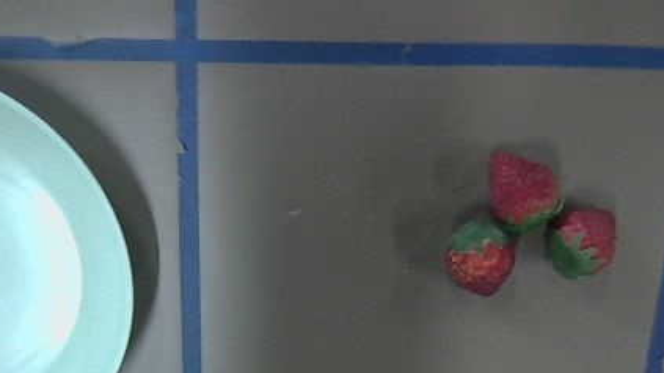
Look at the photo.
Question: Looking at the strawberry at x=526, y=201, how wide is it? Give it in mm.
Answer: 29 mm.

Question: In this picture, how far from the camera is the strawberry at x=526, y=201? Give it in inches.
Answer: 12.8 in.

